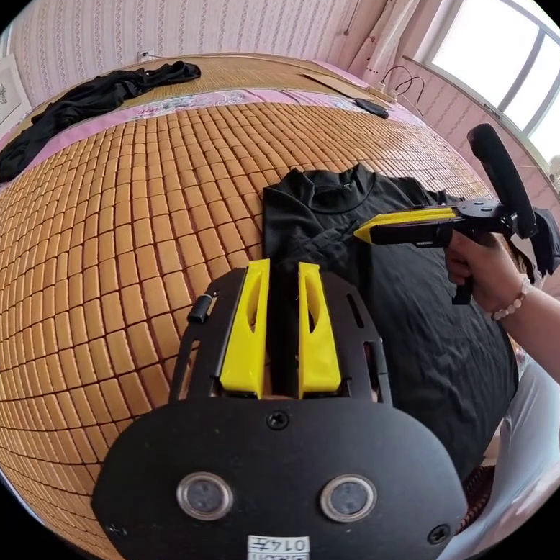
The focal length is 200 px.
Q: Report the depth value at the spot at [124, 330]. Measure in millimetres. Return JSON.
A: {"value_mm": 170}
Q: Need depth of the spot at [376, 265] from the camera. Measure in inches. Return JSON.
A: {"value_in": 10.6}
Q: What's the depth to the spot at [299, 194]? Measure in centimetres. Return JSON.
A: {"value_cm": 27.6}
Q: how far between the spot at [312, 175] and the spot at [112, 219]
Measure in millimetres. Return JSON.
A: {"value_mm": 304}
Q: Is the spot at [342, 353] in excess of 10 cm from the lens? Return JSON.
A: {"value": false}
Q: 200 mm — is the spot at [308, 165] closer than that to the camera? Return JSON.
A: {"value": false}
